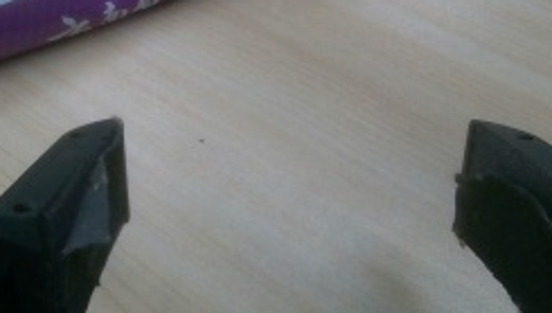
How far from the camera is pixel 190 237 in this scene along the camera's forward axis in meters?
0.139

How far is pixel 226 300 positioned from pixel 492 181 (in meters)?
0.075

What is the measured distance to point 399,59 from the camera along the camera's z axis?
167 millimetres

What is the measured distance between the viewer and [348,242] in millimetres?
141

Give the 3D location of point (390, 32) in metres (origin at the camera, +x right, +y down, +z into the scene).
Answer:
(0.040, -0.044, 0.171)

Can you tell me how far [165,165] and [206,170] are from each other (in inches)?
0.49

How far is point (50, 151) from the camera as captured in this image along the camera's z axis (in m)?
0.080

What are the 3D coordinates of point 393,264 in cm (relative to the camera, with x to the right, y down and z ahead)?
(3.2, 2.9, 13.9)

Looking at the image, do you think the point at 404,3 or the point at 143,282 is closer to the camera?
the point at 143,282

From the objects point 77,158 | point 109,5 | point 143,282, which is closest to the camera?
point 77,158

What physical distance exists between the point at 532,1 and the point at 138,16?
0.144 metres

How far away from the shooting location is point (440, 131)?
0.156 metres

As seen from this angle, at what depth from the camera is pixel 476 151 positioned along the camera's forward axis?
0.096 metres

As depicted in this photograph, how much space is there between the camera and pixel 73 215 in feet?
0.228

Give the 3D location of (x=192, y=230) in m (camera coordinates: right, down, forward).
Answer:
(-0.024, 0.021, 0.140)

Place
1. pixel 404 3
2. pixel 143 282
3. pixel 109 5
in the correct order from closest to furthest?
pixel 143 282 < pixel 109 5 < pixel 404 3

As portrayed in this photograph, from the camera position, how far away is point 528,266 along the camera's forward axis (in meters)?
0.083

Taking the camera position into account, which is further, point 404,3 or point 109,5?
point 404,3

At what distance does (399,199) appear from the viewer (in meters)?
0.146

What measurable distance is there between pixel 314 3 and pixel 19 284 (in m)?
0.141

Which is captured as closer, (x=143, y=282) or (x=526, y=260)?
(x=526, y=260)

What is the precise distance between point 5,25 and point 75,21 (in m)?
0.021
